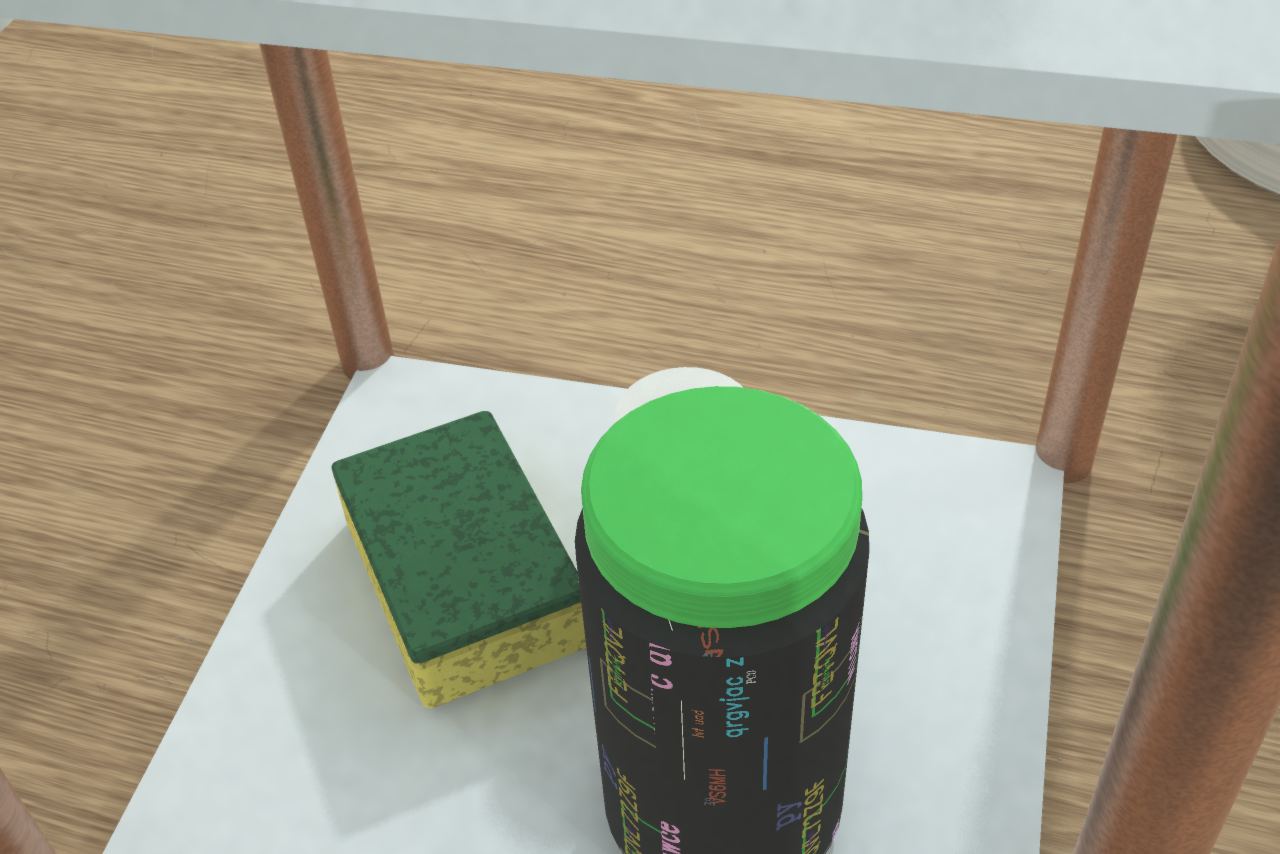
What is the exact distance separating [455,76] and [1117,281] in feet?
1.219

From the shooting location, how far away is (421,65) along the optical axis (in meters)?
0.731

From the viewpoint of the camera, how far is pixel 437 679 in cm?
45.8

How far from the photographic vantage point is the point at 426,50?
17.7 centimetres

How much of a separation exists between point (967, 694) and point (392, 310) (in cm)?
27.8

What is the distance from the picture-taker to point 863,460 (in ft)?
1.747

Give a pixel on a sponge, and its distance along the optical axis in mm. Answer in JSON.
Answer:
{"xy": [461, 557], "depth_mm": 470}

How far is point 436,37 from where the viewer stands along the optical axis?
0.176 m

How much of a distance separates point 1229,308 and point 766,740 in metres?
0.328

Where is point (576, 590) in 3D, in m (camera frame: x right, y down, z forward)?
(-0.019, 0.050, 0.459)

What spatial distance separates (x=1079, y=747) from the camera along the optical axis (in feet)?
1.497

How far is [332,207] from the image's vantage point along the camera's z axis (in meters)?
0.520

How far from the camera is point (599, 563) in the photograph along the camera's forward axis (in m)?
0.337

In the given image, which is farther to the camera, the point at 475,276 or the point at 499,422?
the point at 475,276

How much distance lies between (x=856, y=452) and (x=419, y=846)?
0.673 feet

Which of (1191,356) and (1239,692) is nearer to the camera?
(1239,692)

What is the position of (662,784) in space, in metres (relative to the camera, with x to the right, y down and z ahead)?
(0.006, 0.089, 0.376)
